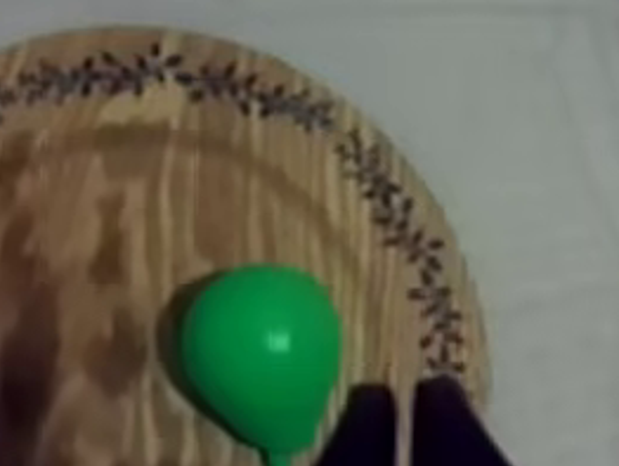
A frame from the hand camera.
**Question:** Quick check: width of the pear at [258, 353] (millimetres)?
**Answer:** Approximately 83 mm.

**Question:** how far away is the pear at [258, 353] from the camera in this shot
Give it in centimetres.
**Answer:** Approximately 39.4 cm.

